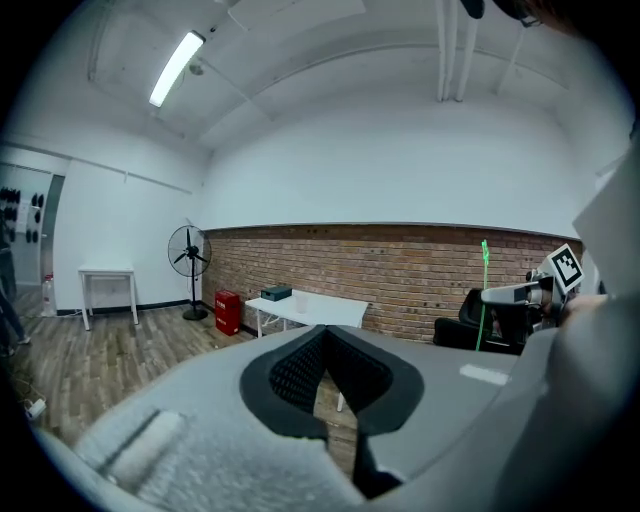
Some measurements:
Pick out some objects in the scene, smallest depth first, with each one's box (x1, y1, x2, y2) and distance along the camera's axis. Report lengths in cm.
white cup: [295, 295, 308, 313], 93.5 cm
green box: [261, 286, 292, 302], 112.9 cm
red box: [214, 290, 241, 336], 169.3 cm
black pedestal fan: [168, 225, 211, 320], 188.1 cm

